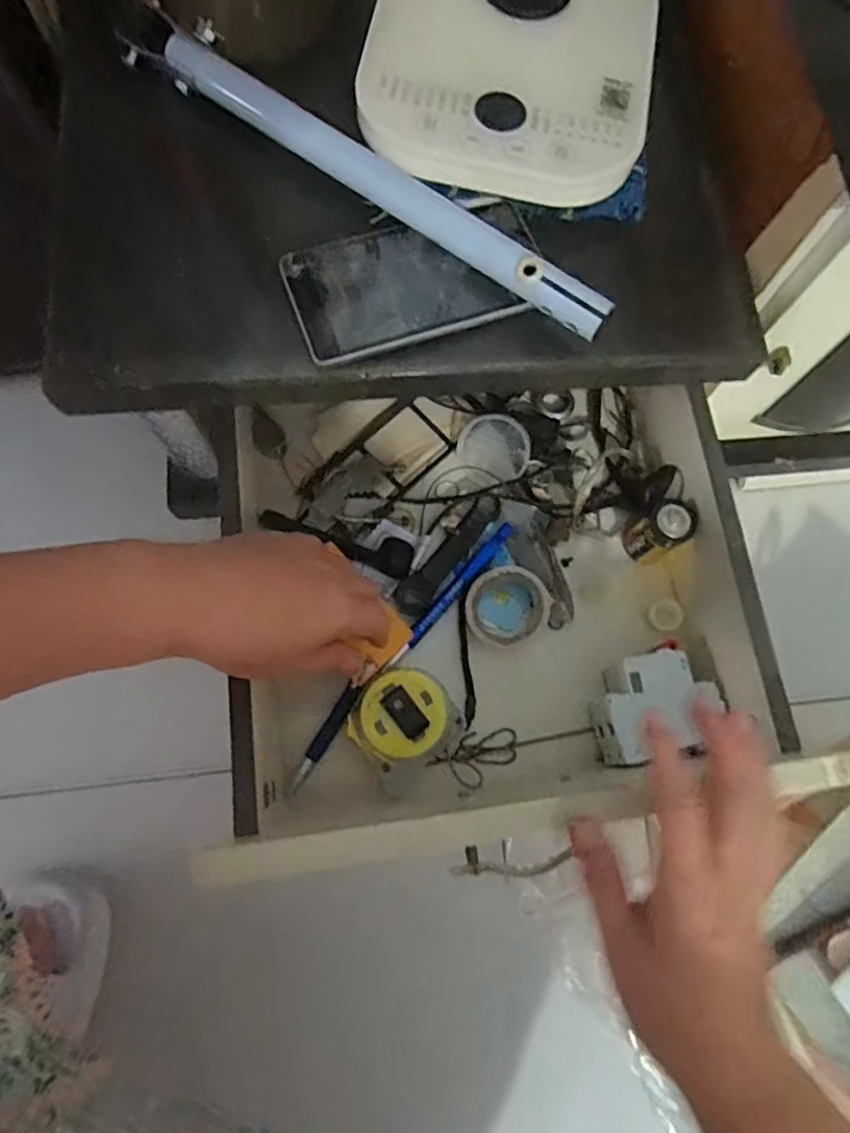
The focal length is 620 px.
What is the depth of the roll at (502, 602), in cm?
43.6
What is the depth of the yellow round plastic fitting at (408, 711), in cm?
40.8
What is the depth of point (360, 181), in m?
0.330
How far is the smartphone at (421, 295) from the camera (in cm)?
34.4
